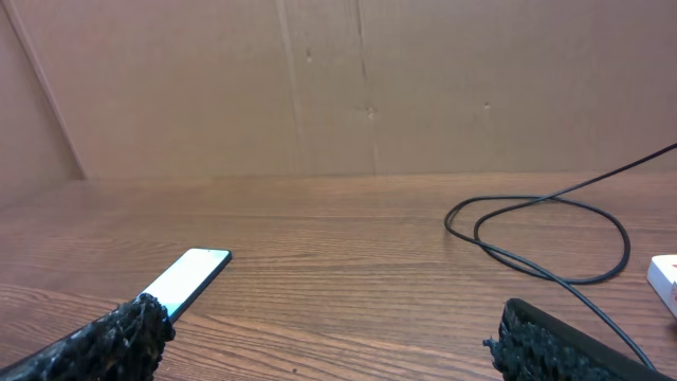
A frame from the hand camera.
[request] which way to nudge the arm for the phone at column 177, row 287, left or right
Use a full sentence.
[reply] Horizontally, the phone at column 177, row 287 is offset from the gripper to the left.
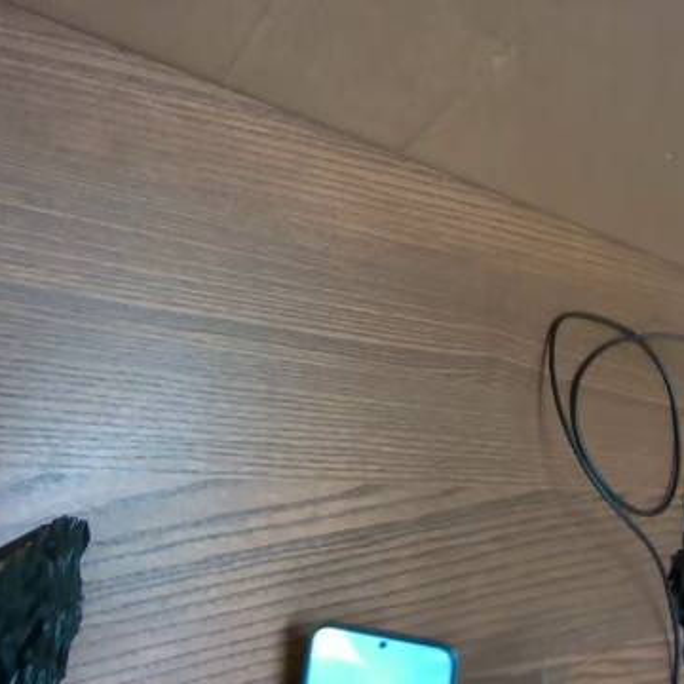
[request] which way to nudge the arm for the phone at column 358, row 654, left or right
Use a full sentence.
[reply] Horizontally, the phone at column 358, row 654 is offset from the gripper to the left.
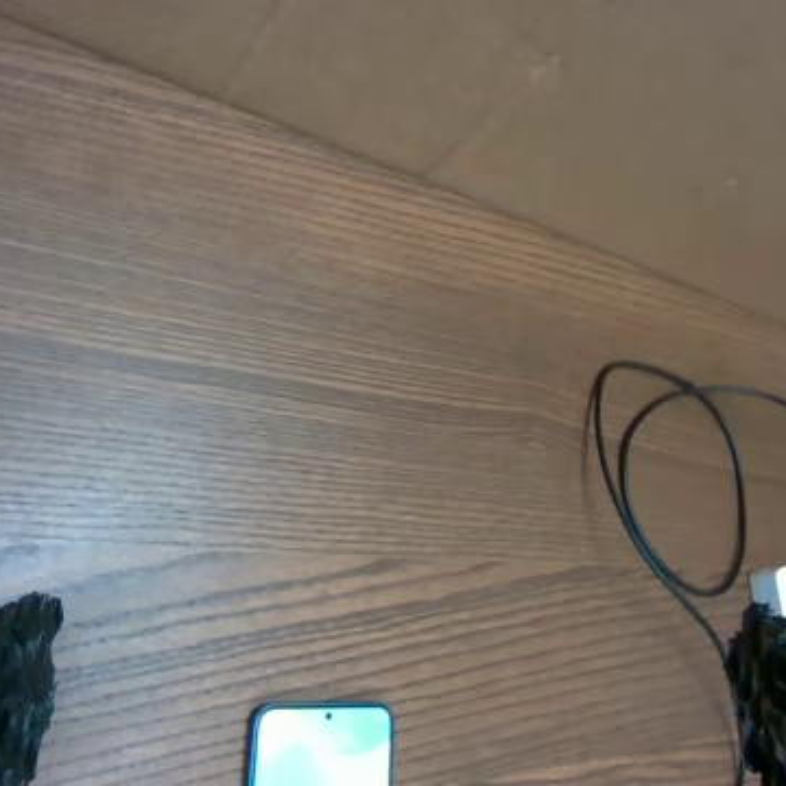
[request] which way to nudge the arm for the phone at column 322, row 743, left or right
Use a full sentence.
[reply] Horizontally, the phone at column 322, row 743 is offset from the gripper to the left.
